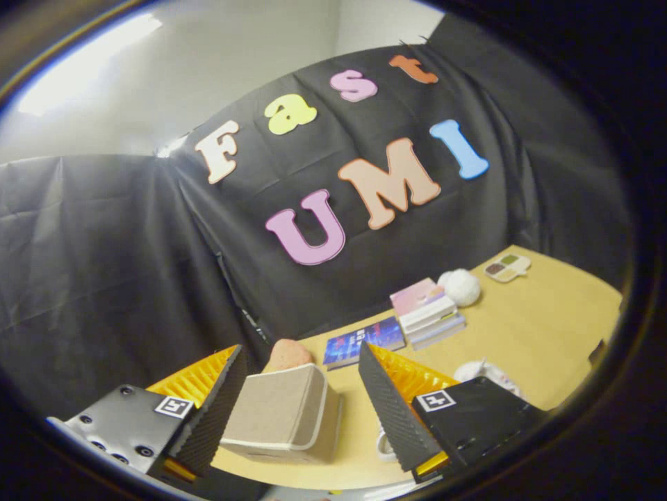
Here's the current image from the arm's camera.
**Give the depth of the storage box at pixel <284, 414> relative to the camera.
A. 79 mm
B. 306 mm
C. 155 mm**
B. 306 mm

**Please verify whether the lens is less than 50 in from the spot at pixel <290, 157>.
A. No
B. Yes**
B. Yes

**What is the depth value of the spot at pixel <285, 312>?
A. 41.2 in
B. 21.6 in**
A. 41.2 in

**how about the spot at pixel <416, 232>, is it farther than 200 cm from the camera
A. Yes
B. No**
B. No

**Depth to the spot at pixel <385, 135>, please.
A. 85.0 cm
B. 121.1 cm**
A. 85.0 cm

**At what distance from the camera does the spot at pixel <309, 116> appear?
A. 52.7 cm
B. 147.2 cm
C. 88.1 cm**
C. 88.1 cm

